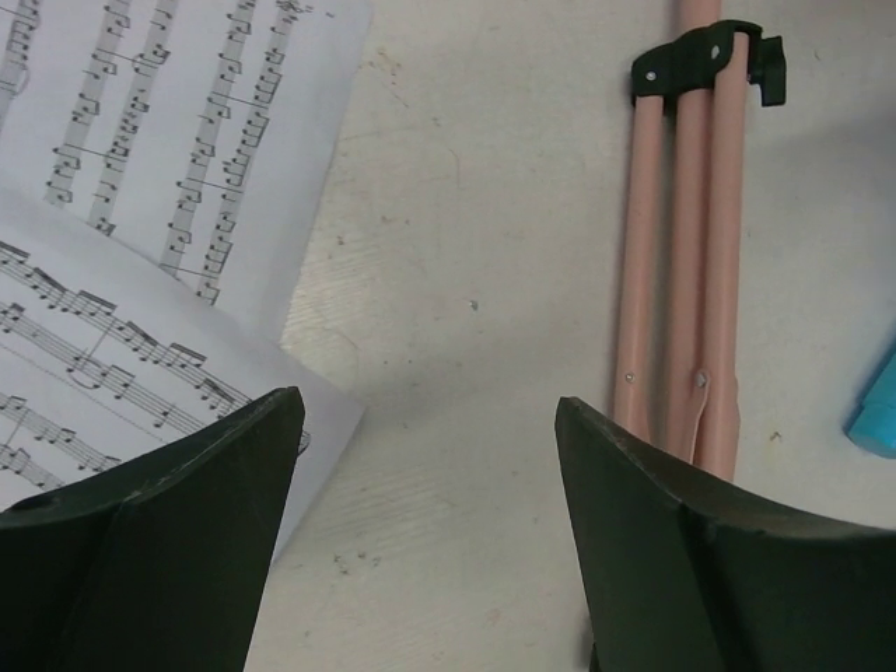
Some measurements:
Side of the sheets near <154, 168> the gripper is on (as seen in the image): right
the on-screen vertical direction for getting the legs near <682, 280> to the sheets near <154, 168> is up
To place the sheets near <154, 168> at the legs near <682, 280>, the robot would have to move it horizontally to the right in the image.
